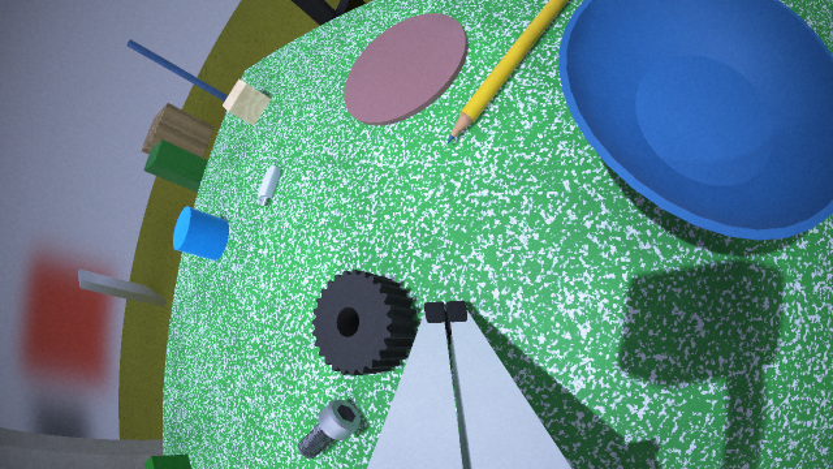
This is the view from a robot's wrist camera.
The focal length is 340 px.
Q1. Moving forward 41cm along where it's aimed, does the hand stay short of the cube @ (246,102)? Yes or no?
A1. no

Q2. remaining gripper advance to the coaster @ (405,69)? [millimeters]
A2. 116mm

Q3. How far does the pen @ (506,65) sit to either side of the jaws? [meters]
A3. 0.03m to the right

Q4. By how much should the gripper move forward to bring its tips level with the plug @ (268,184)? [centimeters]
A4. 12cm

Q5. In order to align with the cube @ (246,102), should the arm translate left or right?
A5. left

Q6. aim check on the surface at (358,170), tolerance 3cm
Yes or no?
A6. no

